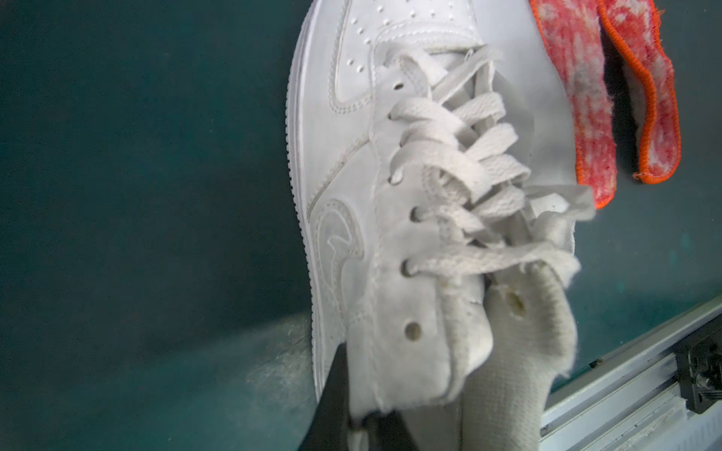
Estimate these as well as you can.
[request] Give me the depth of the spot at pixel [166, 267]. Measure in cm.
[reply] Somewhere near 13.0 cm.
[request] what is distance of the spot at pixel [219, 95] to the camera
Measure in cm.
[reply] Depth: 13.7 cm.
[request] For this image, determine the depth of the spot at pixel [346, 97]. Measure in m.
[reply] 0.106 m, roughly.
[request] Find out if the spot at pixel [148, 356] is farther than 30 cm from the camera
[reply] no
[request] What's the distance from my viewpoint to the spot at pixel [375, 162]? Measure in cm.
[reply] The camera is 8.6 cm from the spot at pixel [375, 162].
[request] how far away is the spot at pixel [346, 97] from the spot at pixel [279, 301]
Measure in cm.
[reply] Approximately 11.0 cm.
